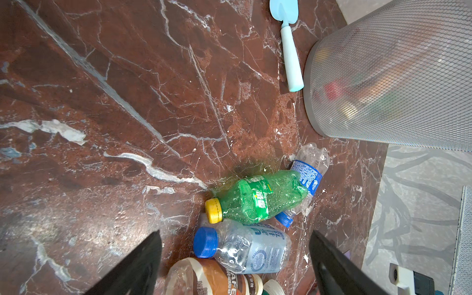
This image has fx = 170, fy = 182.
How far is the blue-capped bottle at 250,250 from the tool's pointing line, up or down, in the wrist camera image (mm)? Return JSON. Positive means down. Answer: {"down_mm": 128}
Compute the lateral displacement of the blue-capped bottle at 250,250 from the center of the fingertips. In mm, please. Return JSON. Positive means left. Answer: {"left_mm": -22}
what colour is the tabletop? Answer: reddish brown with pale veins
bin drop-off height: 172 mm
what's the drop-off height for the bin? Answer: 172 mm
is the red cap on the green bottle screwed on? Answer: the green bottle's cap is yellow
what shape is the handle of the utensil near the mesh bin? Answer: it's long and thin, like a narrow rod.
